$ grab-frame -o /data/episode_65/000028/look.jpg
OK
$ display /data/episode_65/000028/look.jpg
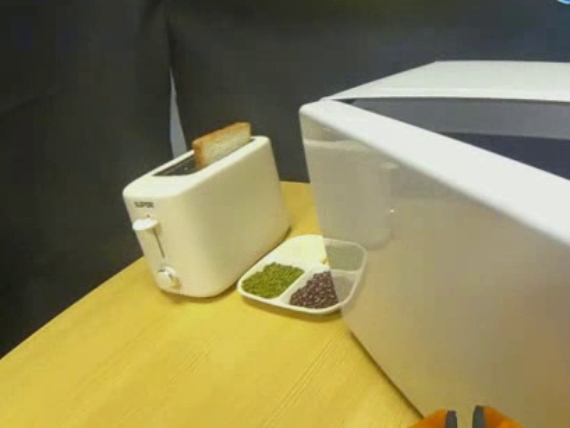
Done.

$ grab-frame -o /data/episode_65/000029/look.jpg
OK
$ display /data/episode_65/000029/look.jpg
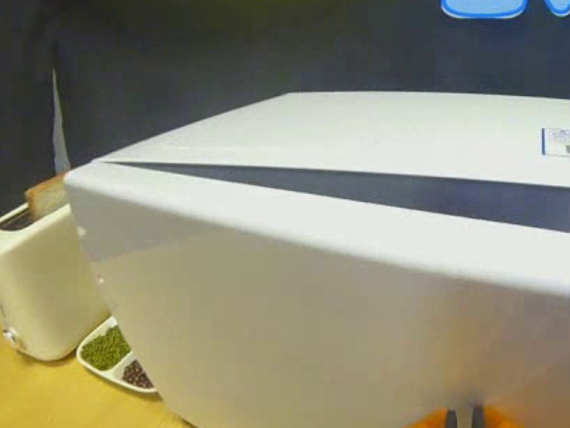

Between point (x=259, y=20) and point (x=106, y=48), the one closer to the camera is point (x=259, y=20).
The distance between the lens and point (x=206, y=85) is 0.747 metres.
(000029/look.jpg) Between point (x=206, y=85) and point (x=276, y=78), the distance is 0.135 metres.
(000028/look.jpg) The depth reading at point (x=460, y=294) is 0.182 metres.
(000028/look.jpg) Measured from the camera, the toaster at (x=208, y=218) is 0.560 metres away.
